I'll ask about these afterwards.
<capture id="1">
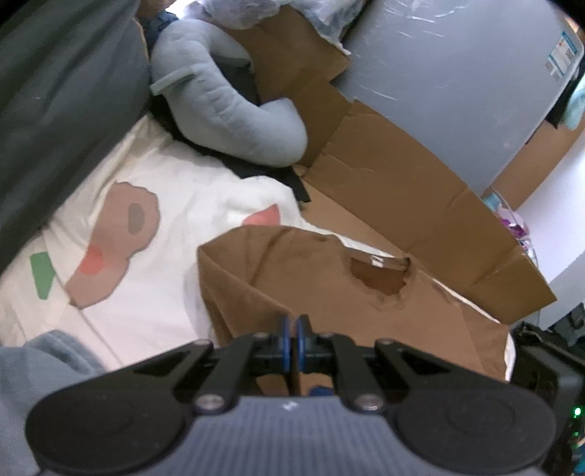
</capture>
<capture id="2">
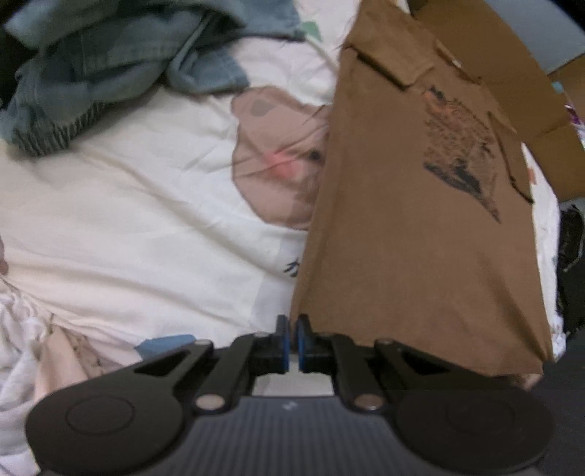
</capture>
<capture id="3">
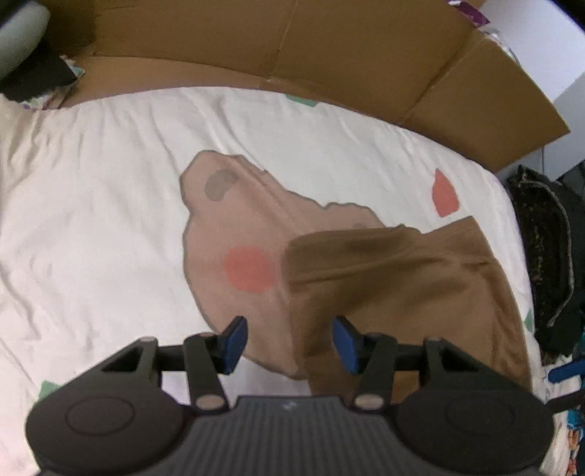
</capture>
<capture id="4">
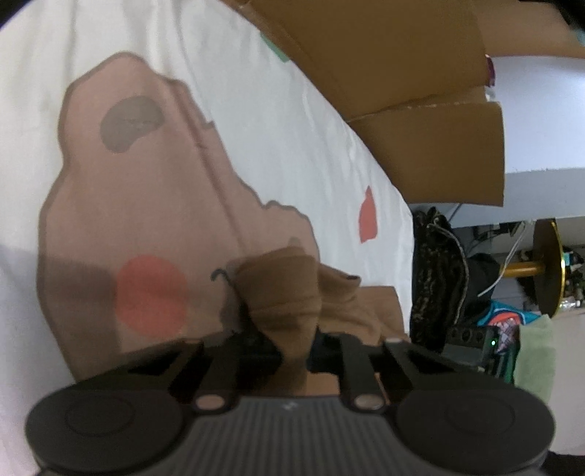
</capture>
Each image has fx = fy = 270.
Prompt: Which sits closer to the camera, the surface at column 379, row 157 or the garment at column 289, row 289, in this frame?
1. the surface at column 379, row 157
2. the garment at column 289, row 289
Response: 2

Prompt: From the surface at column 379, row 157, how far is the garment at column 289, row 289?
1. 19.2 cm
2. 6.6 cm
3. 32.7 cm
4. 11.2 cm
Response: 3

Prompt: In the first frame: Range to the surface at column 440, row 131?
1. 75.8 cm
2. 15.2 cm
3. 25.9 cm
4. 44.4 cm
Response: 4

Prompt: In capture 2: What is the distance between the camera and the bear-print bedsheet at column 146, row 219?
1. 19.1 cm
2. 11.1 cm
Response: 1

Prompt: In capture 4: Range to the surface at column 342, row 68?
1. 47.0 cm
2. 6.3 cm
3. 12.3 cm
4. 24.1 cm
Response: 4

